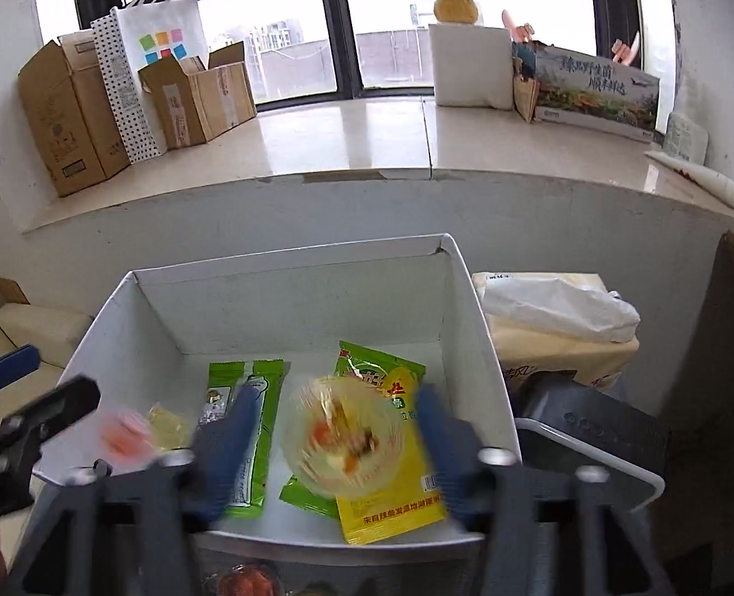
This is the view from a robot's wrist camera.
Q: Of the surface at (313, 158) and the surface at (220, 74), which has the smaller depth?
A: The surface at (313, 158)
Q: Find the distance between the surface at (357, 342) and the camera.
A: Approximately 12.5 inches
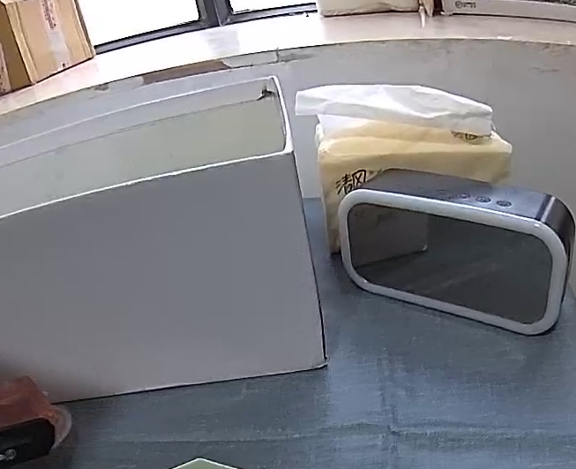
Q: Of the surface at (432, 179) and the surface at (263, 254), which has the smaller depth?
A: The surface at (263, 254)
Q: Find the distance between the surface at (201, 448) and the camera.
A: Approximately 9.5 inches
